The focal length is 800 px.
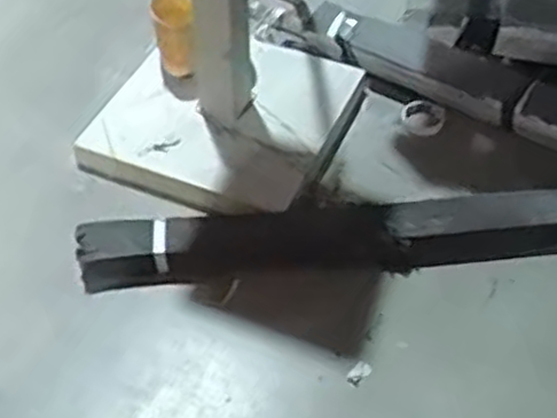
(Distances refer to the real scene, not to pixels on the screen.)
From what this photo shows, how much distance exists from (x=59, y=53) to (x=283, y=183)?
654 mm

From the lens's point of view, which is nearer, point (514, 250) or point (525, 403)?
point (525, 403)

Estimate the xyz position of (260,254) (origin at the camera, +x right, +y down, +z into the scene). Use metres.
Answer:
(-0.031, 0.080, 1.385)

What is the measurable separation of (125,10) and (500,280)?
1011 millimetres

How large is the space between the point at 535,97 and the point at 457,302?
444mm

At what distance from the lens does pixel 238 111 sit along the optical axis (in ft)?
4.972

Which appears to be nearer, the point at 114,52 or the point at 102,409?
the point at 102,409

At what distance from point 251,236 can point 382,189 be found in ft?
0.847

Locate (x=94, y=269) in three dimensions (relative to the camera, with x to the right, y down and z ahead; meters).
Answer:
(-0.317, 0.105, 1.375)

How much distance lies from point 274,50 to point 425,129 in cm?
36.5

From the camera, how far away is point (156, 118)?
1538 millimetres

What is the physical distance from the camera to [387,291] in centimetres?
132.2

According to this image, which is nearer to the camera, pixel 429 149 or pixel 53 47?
pixel 429 149

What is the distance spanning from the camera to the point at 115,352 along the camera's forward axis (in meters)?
1.302

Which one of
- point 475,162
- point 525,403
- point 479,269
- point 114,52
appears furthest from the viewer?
point 114,52

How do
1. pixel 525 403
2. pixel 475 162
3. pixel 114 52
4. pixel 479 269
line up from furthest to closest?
pixel 114 52, pixel 475 162, pixel 479 269, pixel 525 403

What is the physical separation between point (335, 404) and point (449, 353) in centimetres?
20.0

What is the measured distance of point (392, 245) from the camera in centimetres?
138.2

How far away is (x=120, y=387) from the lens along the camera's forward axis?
49.71 inches

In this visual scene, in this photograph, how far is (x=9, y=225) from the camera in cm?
148.5

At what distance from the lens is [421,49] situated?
1.558 metres

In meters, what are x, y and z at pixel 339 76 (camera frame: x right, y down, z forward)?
(0.124, -0.269, 1.622)

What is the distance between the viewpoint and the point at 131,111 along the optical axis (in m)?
1.553
